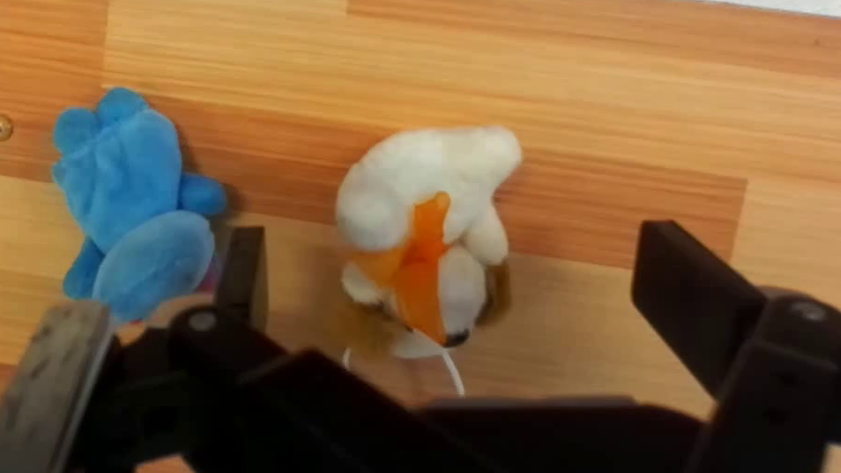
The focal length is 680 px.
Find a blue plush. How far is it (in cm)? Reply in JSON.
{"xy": [140, 204], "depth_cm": 19.3}
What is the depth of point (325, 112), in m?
0.214
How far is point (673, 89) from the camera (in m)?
0.209
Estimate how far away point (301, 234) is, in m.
0.220
